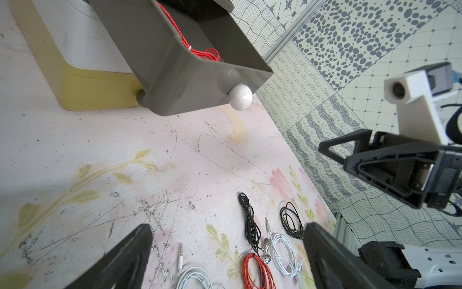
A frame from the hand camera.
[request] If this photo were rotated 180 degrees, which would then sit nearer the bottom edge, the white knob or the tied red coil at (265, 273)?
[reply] the white knob
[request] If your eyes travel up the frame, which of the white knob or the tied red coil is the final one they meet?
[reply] the white knob
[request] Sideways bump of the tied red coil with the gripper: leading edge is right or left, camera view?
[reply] right
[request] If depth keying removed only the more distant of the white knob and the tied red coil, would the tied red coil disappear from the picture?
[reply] yes
